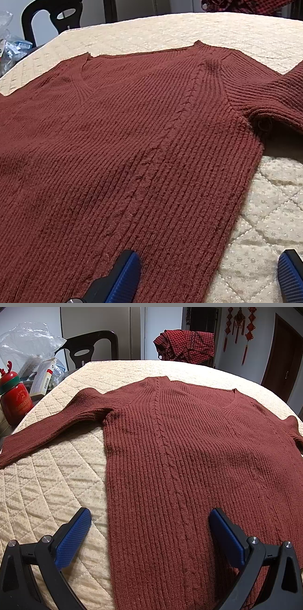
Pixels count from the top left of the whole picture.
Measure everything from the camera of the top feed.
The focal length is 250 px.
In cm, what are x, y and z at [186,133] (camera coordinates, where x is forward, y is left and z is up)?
(18.3, -2.5, 1.3)

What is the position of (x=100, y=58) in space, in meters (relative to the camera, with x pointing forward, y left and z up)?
(0.382, 0.088, 0.151)

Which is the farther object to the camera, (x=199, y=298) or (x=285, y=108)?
(x=285, y=108)

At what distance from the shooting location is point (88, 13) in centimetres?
86.0

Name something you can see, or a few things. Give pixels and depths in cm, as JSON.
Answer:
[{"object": "rust-brown ribbed V-neck sweater", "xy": [113, 163], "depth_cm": 17.6}]

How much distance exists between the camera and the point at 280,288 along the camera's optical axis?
0.095 metres

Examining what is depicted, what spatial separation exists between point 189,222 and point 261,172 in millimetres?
61

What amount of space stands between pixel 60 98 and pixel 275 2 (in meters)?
1.029

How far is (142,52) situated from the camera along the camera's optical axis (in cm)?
36.5

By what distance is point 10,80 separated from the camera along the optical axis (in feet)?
1.626

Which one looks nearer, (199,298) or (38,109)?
(199,298)

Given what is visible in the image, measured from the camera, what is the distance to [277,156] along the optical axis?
0.520ft

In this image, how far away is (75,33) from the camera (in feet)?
2.205

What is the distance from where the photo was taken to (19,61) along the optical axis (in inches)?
23.82

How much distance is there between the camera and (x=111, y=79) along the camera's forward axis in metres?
0.305

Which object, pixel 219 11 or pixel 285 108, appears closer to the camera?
pixel 285 108

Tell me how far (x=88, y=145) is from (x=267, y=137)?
14.1cm

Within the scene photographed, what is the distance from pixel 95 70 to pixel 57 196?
0.235 metres
